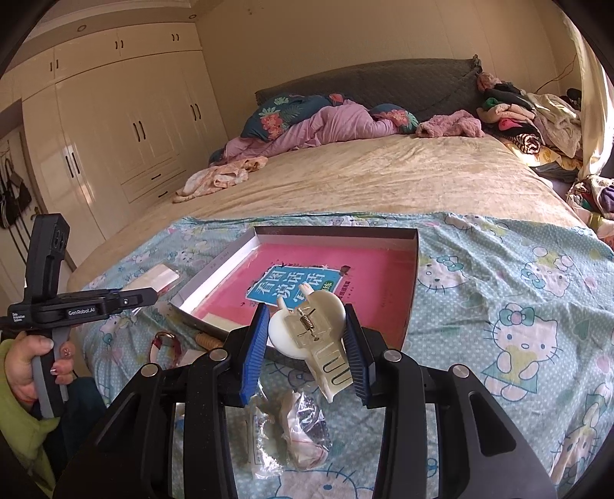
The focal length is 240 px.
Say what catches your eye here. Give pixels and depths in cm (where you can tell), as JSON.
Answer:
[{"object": "wardrobe", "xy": [115, 134]}, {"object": "red strap", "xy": [165, 344], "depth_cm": 28.1}, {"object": "cartoon-cat cloth", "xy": [498, 287], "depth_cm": 21.7}, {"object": "packet", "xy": [157, 278], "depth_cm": 23.7}]

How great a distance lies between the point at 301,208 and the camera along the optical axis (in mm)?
569

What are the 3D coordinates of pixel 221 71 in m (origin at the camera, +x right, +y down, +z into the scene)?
(-1.031, -2.246, 2.156)

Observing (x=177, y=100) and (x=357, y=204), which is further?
(x=177, y=100)

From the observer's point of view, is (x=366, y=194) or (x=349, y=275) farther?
(x=366, y=194)

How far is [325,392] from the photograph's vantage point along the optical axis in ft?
0.350

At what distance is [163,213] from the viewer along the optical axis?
1.002 metres

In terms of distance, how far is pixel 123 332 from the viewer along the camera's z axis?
311 mm

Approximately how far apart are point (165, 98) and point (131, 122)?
1.675 ft

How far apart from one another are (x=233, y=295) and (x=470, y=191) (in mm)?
570

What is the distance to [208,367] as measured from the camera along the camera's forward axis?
0.223 ft

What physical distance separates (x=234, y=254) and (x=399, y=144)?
98.6 centimetres

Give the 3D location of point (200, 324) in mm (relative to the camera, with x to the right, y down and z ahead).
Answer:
(-126, 87, 256)

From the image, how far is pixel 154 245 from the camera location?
618 millimetres

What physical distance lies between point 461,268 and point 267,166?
44.96 inches

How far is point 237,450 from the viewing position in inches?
6.05

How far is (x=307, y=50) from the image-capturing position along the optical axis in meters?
1.689

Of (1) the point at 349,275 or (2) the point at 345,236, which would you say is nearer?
(1) the point at 349,275
